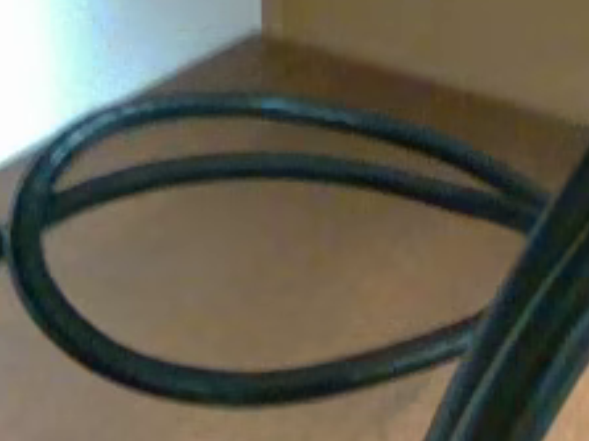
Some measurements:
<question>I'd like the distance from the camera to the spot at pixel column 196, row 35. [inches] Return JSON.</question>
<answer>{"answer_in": 36.9}</answer>
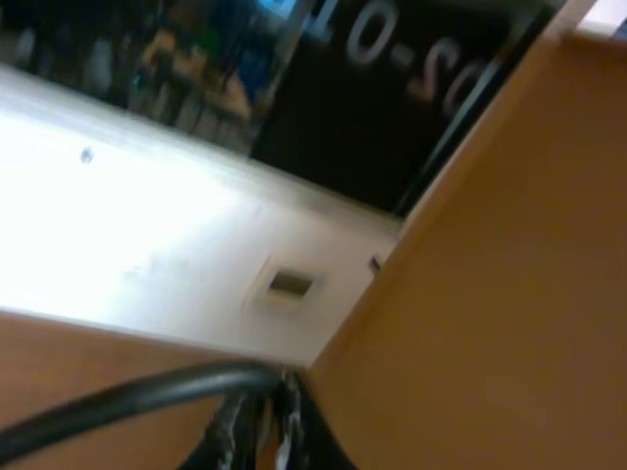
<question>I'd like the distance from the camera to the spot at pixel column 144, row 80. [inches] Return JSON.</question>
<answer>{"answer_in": 23.3}</answer>
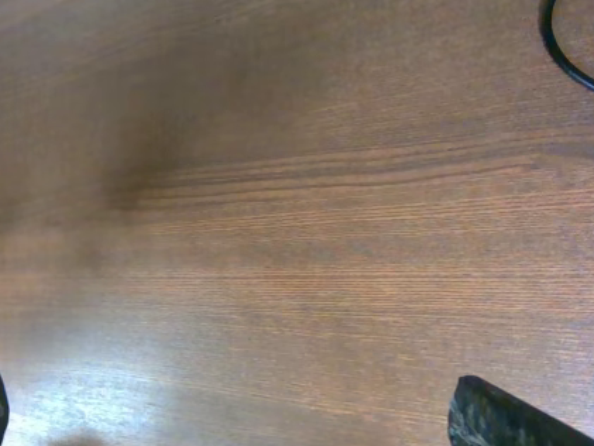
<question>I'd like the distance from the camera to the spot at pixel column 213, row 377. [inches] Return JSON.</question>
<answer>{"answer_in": 16.3}</answer>
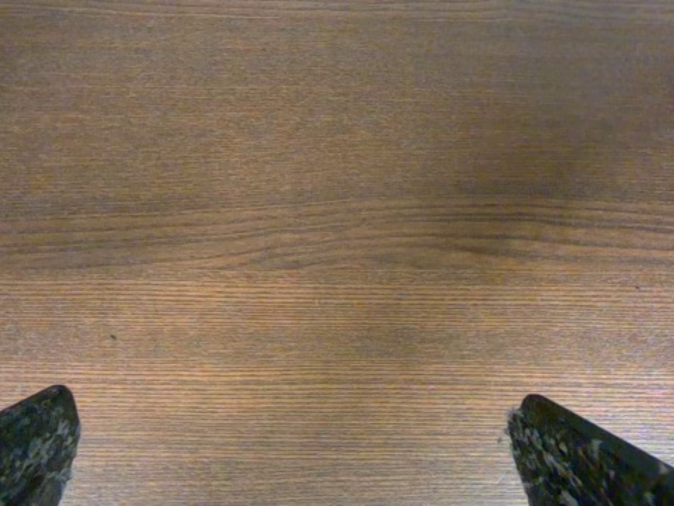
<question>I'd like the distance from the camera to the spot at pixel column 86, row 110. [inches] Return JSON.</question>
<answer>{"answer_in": 10.6}</answer>
